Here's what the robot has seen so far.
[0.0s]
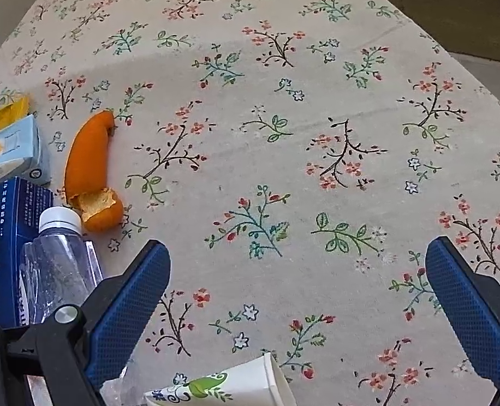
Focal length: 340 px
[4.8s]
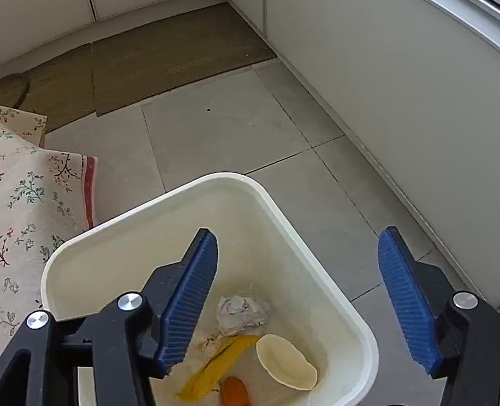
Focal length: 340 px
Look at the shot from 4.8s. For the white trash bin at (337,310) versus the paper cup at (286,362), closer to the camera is the white trash bin.
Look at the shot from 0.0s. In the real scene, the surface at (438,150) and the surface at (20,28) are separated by 52.3 cm, point to point.
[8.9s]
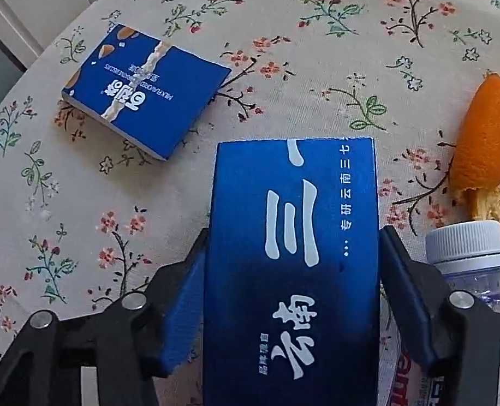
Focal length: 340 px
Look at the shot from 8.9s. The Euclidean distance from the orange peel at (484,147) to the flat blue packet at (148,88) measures 16.2 cm.
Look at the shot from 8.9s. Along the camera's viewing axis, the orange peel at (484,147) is 11.8 cm out.
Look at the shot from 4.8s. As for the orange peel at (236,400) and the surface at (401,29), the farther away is the orange peel at (236,400).
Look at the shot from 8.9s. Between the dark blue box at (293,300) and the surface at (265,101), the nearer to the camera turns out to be the dark blue box at (293,300).
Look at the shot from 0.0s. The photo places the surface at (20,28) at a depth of 34.5 cm.
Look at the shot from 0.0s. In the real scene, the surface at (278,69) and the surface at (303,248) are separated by 13.9 cm, point to point.
